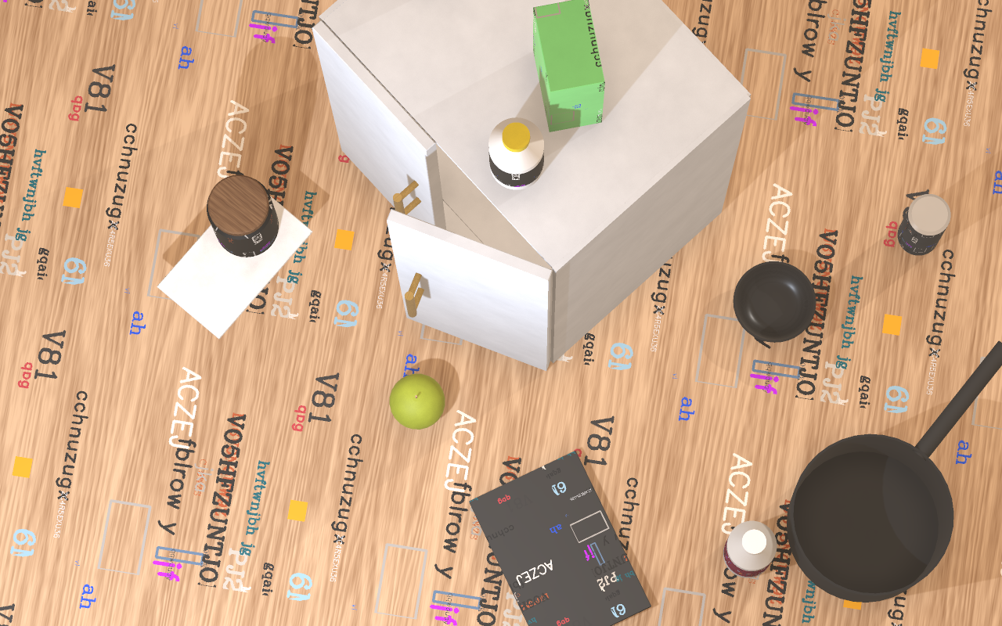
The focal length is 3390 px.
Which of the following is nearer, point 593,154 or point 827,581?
point 593,154

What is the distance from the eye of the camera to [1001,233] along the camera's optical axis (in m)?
4.344

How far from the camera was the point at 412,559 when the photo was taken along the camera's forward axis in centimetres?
427.5

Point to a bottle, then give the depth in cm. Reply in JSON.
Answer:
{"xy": [516, 153], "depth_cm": 363.8}

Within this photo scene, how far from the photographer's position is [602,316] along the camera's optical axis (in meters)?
4.307

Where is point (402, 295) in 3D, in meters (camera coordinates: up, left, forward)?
(0.022, 0.121, 4.176)

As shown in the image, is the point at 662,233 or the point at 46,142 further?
the point at 46,142

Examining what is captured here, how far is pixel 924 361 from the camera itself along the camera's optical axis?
14.156 feet

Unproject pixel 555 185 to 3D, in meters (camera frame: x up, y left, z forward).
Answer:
(0.141, -0.060, 3.746)

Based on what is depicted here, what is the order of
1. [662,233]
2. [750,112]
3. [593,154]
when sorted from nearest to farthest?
[593,154] → [662,233] → [750,112]

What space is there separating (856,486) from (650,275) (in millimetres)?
374

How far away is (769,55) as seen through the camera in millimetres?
4390

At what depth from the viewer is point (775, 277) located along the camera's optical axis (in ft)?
14.199

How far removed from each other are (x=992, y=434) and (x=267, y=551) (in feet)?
3.047

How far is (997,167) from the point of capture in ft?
14.304

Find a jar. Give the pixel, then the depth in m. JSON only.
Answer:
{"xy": [243, 216], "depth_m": 4.146}

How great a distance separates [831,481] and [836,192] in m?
0.374

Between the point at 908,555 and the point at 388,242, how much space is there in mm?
770

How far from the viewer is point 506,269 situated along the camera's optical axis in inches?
147.70
